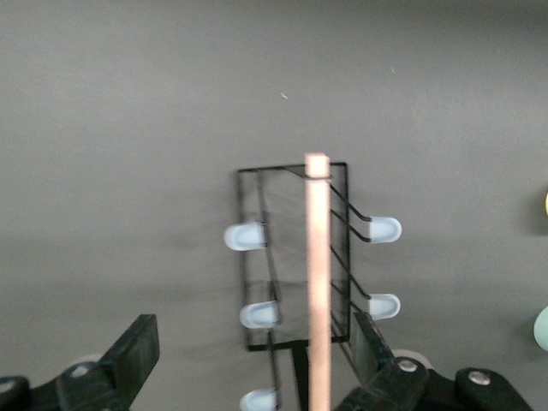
**Question:** What side-to-side motion aligns the claw with the wooden rod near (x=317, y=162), in metres? No need to be exact.
**Answer:** Right by 0.03 metres

**Question:** How far must I push the gripper forward so the fingertips line up with the wooden rod, in metres? No need to be exact.
**Answer:** 0.05 metres

**Question:** In the wrist image, what vertical offset does the wooden rod have from the end effector's pointing axis, in metres? No need to be exact.
**Answer:** Up by 0.09 metres

